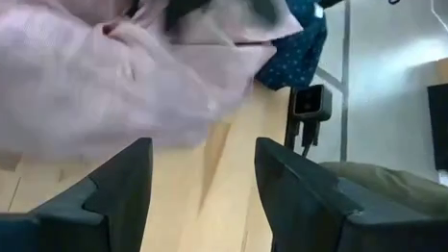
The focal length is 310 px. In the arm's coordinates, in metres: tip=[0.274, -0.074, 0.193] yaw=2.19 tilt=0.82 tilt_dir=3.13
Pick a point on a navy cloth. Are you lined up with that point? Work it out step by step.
Navy cloth: at (288, 70)
Where the gripper would land if it went straight down: (66, 175)
Error right in the picture ≈ 0.253 m
Error up in the picture ≈ 0.136 m
Picture right, in the arm's axes = (cos(yaw), sin(yaw)) = (cos(2.19), sin(2.19)) = (-0.580, 0.814)
Picture up, in the arm's axes = (-sin(yaw), cos(yaw)) = (-0.814, -0.580)
Move = error right × picture right + error up × picture up = 0.253 × (-0.580, 0.814) + 0.136 × (-0.814, -0.580) = (-0.257, 0.127) m
New position = tip + move = (0.274, -0.074) + (-0.257, 0.127) = (0.017, 0.053) m
Distance to move = √((-0.257)² + 0.127²) = 0.287 m
Lined up (within 0.02 m)? 0.287 ≥ 0.02, so no
